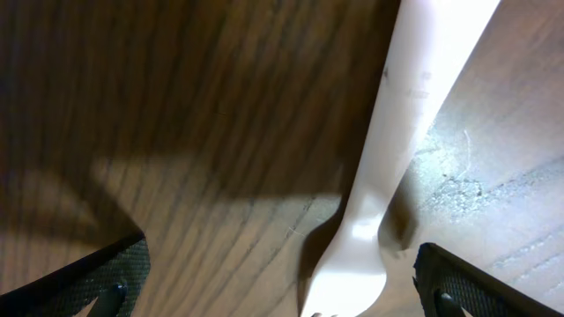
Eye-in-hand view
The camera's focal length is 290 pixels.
the surface at x=259, y=62 or the surface at x=73, y=213 nearer camera: surface at x=259, y=62
the surface at x=337, y=257 or the surface at x=42, y=17 nearer camera: surface at x=42, y=17
depth to the surface at x=316, y=60 (mm): 68
estimated depth of the surface at x=418, y=100 (mm): 69
the surface at x=373, y=136 depth (from camera) (mm): 78
3D dist the surface at x=418, y=100 to the surface at x=373, y=136 (mm): 14
